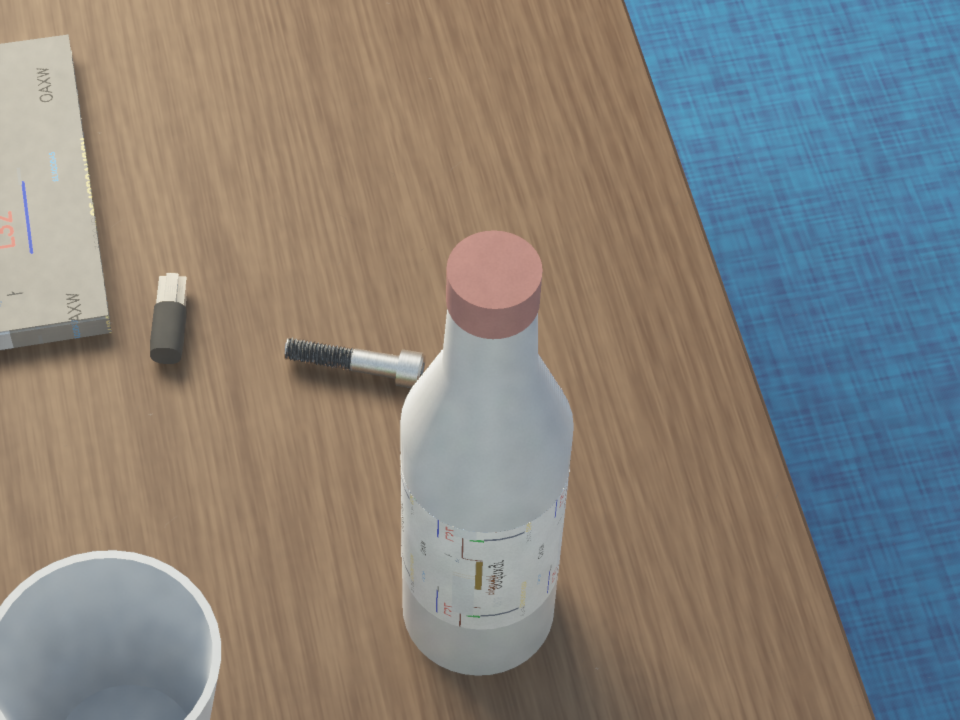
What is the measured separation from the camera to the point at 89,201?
3.320 ft

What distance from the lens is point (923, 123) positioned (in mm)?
2154

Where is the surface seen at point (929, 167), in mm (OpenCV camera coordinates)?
(410, -176, 2126)

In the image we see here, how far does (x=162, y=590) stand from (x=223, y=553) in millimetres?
91

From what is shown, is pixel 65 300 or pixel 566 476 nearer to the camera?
pixel 566 476

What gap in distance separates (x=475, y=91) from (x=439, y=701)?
0.998 ft

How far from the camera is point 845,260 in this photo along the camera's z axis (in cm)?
206.7

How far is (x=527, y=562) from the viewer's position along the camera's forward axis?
83.8 centimetres

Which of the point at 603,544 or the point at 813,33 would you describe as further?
the point at 813,33

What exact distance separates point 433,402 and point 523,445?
0.033m

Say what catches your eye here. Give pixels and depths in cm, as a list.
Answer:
- plug (169, 319): 97.8 cm
- bolt (359, 360): 97.0 cm

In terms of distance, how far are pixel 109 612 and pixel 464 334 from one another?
0.675 ft

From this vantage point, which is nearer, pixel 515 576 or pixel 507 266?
pixel 507 266

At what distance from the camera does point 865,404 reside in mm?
1985

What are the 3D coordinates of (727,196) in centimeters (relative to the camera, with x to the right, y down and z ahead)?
(22.3, -14.7, 210.3)

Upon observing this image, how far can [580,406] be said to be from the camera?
97.5 centimetres

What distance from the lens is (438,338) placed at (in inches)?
39.04

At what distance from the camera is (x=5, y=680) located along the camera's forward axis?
0.830m
